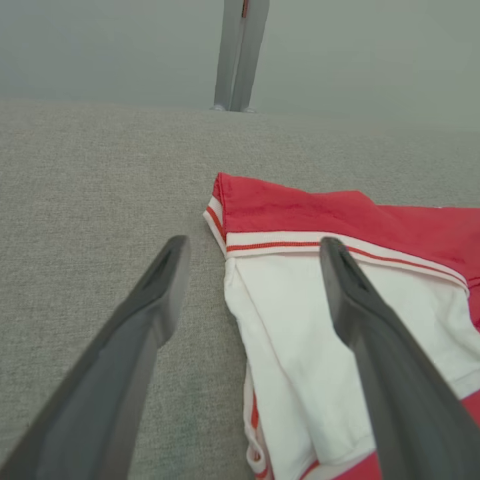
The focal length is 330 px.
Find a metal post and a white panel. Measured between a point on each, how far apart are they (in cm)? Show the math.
Metal post: at (239, 53), depth: about 62.1 cm
White panel: at (295, 333), depth: about 16.9 cm
Gap in the image plane: about 39.4 cm
Depth gap = 62.1 - 16.9 = 45.2 cm
Straight-line distance = sqrt(gap in the image plane^2 + depth gap^2) = sqrt(39.4^2 + 45.2^2) = 60.0 cm
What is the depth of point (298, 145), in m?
0.350
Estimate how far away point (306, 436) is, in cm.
13.4
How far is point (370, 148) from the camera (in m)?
0.380
